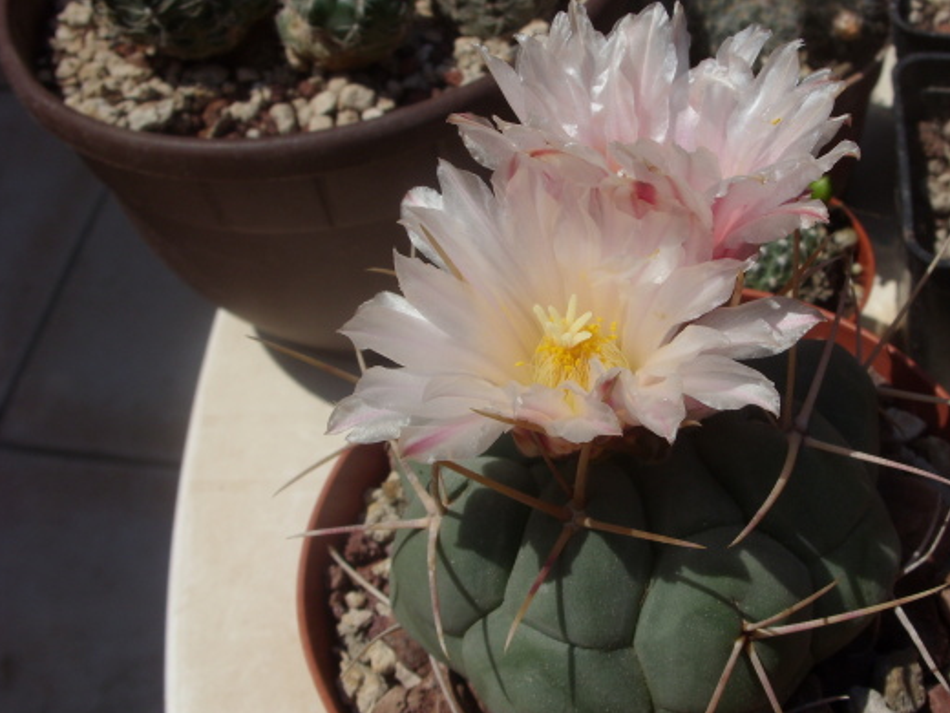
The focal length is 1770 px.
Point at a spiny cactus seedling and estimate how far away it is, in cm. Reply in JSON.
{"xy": [651, 585], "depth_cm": 25.3}
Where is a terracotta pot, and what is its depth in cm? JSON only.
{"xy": [859, 256], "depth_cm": 39.8}
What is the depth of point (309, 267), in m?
0.36
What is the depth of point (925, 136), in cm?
40.9
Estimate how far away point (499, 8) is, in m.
0.37
